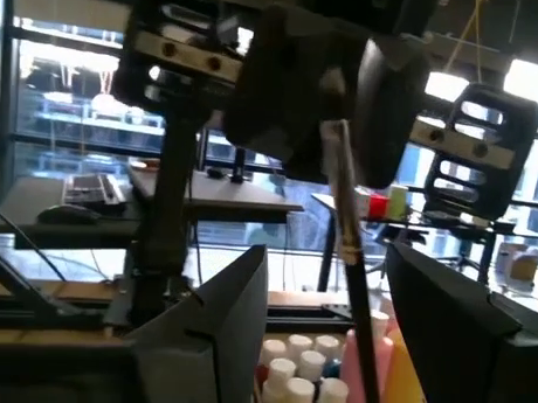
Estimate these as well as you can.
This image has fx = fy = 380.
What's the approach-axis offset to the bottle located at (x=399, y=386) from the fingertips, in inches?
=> Approximately 7.9 inches
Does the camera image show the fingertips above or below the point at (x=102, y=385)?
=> Above
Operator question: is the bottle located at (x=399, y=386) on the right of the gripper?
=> Yes
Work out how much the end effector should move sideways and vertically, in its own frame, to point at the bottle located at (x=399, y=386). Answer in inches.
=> 3.7 inches right, then 10.7 inches down
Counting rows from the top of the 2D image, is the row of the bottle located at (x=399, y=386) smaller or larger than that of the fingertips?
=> Larger
